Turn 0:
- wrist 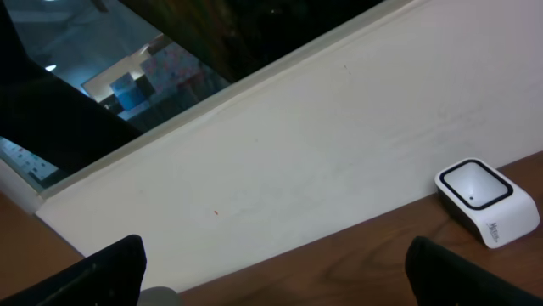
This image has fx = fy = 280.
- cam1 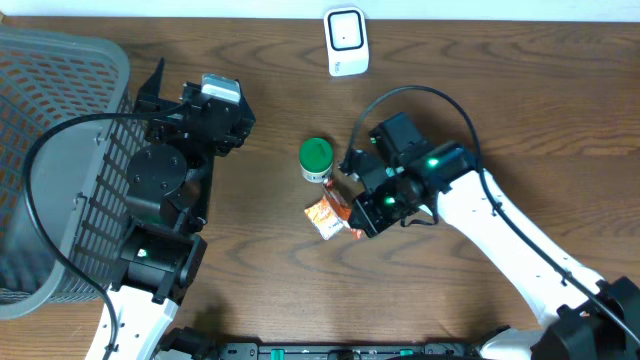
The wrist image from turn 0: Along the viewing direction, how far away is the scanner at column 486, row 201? The camera is 41.7 centimeters from the scanner at column 486, row 201.
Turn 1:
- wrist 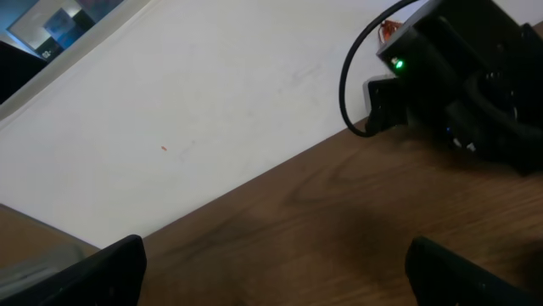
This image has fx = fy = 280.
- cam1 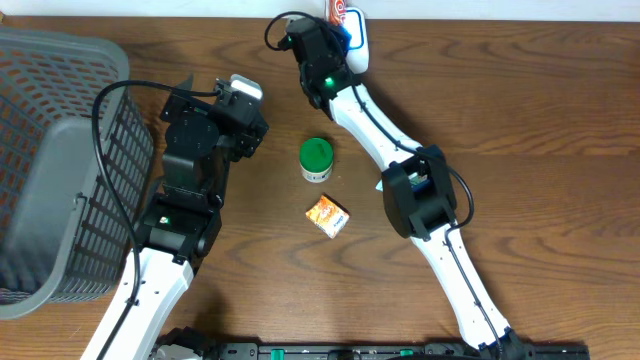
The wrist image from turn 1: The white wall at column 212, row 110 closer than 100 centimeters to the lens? yes
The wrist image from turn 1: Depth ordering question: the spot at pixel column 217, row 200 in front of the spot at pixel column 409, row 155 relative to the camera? no
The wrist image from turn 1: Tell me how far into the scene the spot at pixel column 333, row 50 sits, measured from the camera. Roughly 43.9 centimeters.
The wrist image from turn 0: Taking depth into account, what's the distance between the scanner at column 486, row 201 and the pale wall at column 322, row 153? approx 26.6 centimeters
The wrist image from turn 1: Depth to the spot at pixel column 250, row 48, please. About 42.0 centimeters.
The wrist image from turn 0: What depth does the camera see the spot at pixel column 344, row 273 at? 50.9 centimeters, roughly.
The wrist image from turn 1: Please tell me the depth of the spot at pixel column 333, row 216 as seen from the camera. Maybe 42.9 centimeters.
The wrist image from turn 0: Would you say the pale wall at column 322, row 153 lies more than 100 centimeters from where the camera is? no
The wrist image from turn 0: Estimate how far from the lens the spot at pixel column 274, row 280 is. Close to 57.4 centimeters.
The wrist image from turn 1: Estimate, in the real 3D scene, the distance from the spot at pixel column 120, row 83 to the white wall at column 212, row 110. About 14.6 centimeters apart.
